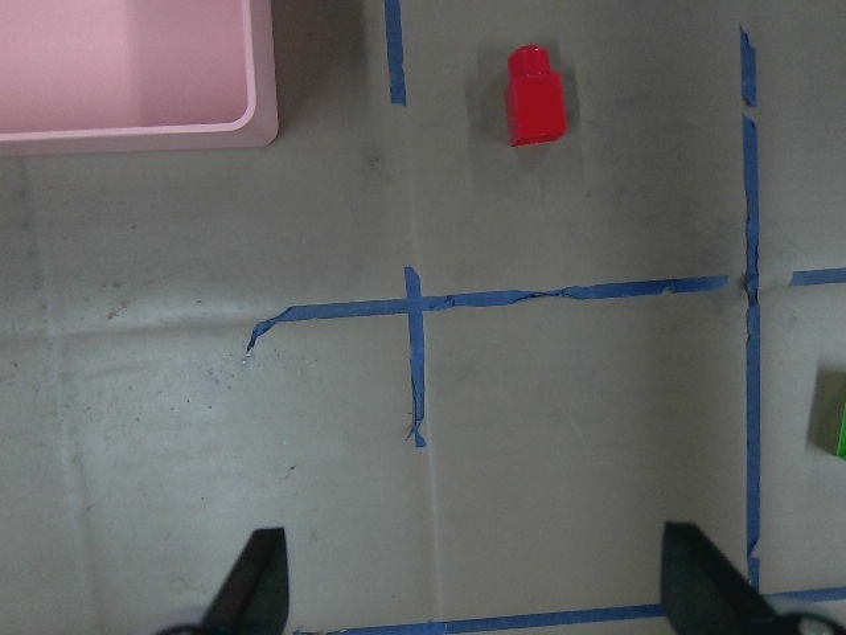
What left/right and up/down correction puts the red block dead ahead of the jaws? right by 5.6 centimeters, then up by 17.2 centimeters
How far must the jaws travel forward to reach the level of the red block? ~24.2 centimeters
